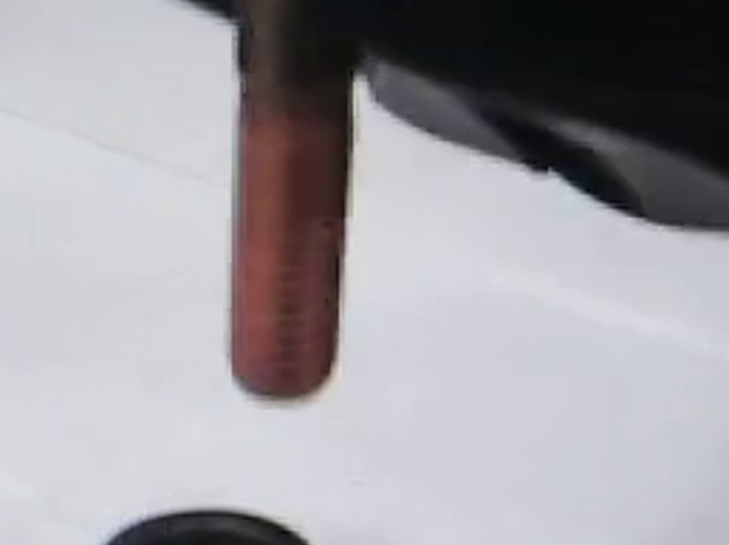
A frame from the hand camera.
The camera sees the copper bolt at pixel (286, 261) at a depth of 0.111 metres.
In the depth comparison of point (137, 487) and point (713, 249), the closer one is point (137, 487).
Point (716, 162) has a depth from the camera of 0.122 metres.
Of the two, point (450, 388) and point (498, 204), the farther is point (498, 204).
The z-distance from the camera to point (411, 506) is 0.504 metres.
The estimated depth of point (473, 512) from the camera is 0.511 metres.
The distance of point (137, 487) from the copper bolt at pixel (286, 261) is about 0.375 metres.
The distance from point (411, 506) to point (450, 388) is 0.117 metres.
